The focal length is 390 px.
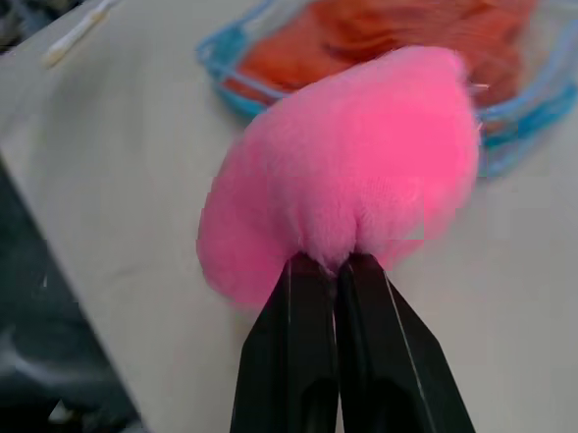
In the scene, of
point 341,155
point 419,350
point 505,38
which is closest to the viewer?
point 419,350

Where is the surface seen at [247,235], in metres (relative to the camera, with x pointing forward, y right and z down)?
(0.103, -0.011, 0.005)

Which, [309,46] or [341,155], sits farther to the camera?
[309,46]

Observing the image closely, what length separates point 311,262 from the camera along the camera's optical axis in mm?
76

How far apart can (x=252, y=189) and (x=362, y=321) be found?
0.047 m

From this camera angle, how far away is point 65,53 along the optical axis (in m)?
0.492

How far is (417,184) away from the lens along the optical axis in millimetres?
90

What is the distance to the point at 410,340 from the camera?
2.49 inches

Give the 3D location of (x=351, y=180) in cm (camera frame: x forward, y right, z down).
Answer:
(8.3, 1.4, -0.8)

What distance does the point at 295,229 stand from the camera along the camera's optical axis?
86 millimetres

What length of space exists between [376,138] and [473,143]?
3.4 centimetres

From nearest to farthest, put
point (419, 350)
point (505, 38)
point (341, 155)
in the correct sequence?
1. point (419, 350)
2. point (341, 155)
3. point (505, 38)

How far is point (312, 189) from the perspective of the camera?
83 mm

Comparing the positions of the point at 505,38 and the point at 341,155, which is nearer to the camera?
the point at 341,155

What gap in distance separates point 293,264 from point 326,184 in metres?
0.019

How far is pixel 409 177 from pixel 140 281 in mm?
207

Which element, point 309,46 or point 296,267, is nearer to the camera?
point 296,267

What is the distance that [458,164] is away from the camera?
98mm

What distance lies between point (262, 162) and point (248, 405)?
57 millimetres

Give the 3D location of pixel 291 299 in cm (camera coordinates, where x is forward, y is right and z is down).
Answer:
(6.9, 0.1, 1.5)

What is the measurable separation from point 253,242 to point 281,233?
0.013 m

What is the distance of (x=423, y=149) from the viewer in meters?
0.092

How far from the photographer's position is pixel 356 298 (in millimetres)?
70
